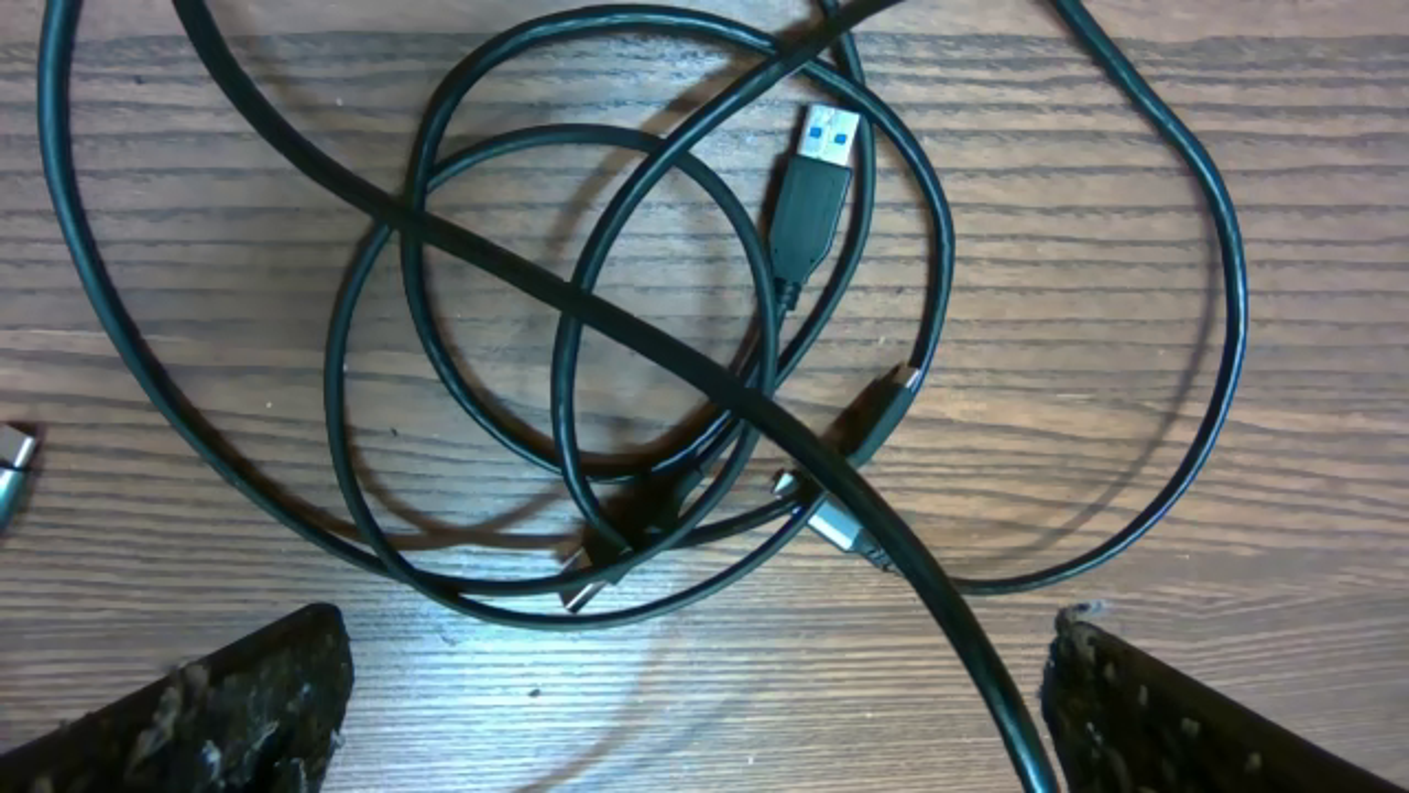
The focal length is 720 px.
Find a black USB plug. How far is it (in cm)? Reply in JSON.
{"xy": [820, 166], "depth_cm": 16.6}
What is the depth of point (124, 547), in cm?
17.1
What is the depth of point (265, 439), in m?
0.169
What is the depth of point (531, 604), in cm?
19.9
